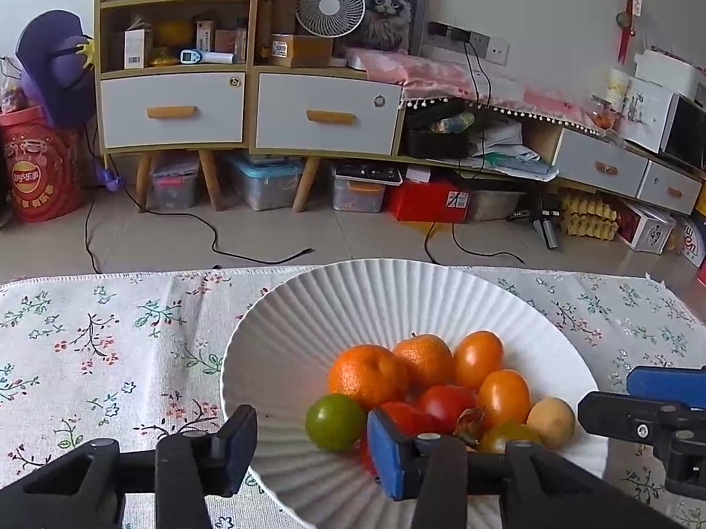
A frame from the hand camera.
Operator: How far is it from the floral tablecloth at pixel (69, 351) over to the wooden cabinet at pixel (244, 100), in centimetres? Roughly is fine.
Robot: 86 cm
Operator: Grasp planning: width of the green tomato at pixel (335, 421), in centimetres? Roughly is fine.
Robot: 3 cm
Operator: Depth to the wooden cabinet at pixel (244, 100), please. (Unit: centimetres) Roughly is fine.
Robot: 91 cm
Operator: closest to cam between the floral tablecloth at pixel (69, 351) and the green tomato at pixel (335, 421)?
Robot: the green tomato
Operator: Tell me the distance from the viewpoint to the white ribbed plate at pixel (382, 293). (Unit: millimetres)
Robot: 276 mm
